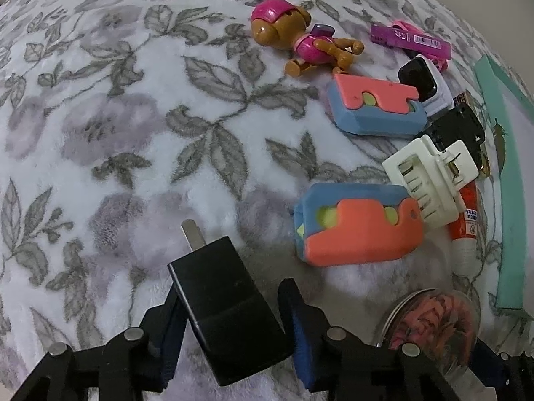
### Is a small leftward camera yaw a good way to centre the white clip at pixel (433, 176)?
no

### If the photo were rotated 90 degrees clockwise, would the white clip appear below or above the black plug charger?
below

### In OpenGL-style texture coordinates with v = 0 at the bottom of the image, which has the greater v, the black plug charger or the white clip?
the white clip

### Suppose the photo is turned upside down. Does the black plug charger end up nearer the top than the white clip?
yes

